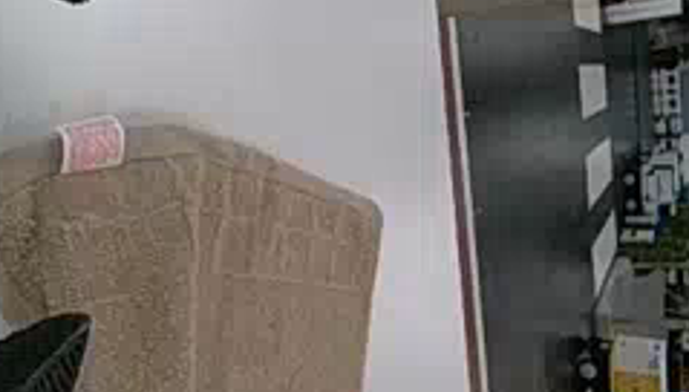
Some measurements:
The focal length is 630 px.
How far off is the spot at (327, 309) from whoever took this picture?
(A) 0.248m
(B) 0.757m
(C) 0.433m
C
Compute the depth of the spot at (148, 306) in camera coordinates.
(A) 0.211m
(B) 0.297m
B
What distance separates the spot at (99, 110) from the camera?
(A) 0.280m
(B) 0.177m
A
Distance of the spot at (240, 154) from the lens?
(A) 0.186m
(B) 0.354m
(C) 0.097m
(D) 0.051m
B
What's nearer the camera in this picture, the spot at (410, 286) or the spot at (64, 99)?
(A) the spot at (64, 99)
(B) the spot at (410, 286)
A
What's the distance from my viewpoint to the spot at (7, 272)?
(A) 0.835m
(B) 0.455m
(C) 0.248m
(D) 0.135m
C
